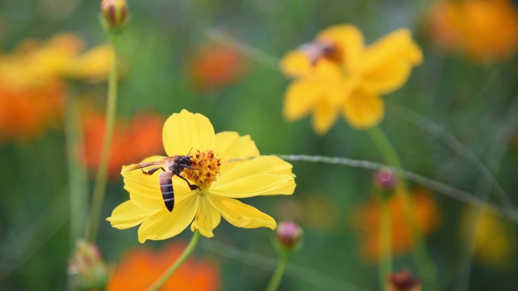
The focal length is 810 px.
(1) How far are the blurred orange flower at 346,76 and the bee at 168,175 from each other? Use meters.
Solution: In the real scene, the blurred orange flower at 346,76 and the bee at 168,175 are separated by 0.137 m, point to point.
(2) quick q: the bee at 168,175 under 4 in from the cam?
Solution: no
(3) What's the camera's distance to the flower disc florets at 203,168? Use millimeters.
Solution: Relative to the camera, the flower disc florets at 203,168 sits at a depth of 215 mm.
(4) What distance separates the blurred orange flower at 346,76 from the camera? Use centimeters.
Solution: From where the picture was taken, the blurred orange flower at 346,76 is about 31.6 cm away.
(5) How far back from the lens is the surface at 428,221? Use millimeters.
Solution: In this image, the depth of the surface at 428,221 is roughly 377 mm.
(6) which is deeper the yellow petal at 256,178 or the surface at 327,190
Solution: Of the yellow petal at 256,178 and the surface at 327,190, the more distant from the viewpoint is the surface at 327,190.
